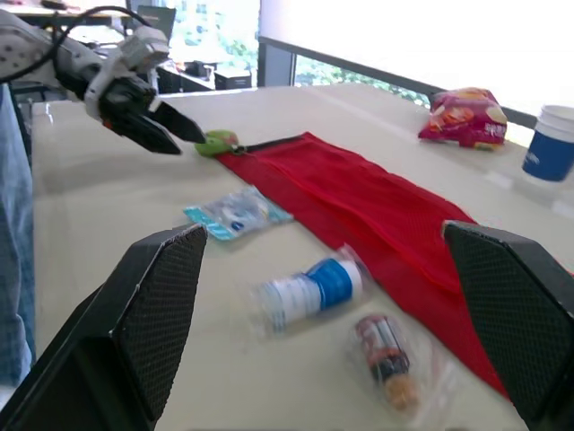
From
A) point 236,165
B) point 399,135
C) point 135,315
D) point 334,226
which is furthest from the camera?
point 399,135

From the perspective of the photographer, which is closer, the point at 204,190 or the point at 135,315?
the point at 135,315

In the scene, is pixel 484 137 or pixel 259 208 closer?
pixel 259 208

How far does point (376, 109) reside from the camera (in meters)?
0.756

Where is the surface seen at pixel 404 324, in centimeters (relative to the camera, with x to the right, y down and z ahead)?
(9.2, 8.6, 27.5)

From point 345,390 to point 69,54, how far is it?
0.452m

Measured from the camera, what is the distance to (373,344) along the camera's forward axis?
236 millimetres

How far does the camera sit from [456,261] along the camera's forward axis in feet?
0.315

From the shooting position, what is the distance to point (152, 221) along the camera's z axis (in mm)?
366

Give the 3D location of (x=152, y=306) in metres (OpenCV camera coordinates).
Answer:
(-0.026, 0.018, 0.067)

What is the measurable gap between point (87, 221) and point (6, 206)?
494 millimetres

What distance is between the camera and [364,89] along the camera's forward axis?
0.903m

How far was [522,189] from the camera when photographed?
49.5 cm

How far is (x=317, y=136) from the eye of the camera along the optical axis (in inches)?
23.32

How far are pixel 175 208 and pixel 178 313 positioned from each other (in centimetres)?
32.5

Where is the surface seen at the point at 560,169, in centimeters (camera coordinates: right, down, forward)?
(38.7, -6.6, 49.0)

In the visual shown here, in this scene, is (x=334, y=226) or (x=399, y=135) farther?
(x=399, y=135)

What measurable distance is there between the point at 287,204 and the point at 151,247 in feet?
1.082

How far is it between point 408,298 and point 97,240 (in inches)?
11.46

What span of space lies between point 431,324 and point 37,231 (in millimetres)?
372

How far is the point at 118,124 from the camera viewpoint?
1.326 feet

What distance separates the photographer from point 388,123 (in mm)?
686

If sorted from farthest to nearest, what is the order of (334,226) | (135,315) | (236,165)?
1. (236,165)
2. (334,226)
3. (135,315)
